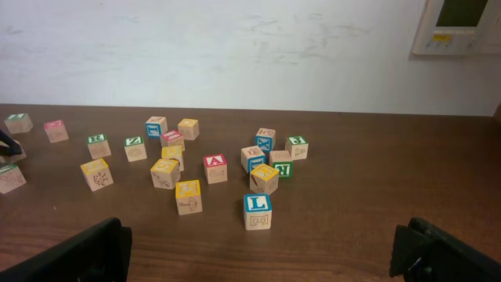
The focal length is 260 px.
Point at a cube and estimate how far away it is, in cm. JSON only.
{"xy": [256, 202], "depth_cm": 30.1}
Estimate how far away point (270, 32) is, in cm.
54.0
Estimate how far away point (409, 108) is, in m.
0.62
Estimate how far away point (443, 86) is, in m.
0.59
